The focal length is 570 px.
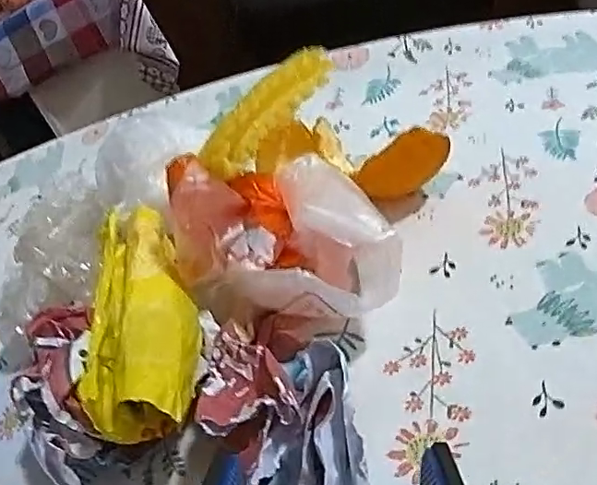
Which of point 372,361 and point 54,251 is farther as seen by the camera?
point 54,251

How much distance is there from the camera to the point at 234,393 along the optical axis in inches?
5.86

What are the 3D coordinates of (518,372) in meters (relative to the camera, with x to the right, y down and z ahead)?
(0.065, 0.038, 0.156)

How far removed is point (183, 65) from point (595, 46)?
3.636 ft

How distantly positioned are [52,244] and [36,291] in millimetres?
25

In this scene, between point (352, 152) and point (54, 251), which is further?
point (352, 152)

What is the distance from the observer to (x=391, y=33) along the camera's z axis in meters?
1.153

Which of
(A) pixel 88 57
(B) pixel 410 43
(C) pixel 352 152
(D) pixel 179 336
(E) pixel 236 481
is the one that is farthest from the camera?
(A) pixel 88 57

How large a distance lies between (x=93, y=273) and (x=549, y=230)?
7.48 inches

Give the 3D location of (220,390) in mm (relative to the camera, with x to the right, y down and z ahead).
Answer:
(-22, 40, 151)

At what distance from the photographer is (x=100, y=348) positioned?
0.161m

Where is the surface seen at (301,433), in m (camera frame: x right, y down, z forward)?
(0.000, 0.047, 0.135)

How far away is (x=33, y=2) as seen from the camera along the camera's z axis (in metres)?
1.164

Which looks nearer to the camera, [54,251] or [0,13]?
[54,251]

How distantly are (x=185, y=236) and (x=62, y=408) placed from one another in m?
0.066

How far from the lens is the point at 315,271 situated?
18.2cm

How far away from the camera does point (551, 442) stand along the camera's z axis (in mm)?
137

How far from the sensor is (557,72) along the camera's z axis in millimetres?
264

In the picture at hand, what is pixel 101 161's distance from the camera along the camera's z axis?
0.869 ft

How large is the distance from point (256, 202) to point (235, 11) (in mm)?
1096

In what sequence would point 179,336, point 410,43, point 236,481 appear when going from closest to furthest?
point 236,481 < point 179,336 < point 410,43

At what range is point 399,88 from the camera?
0.300 m

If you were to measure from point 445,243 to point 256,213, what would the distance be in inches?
2.85
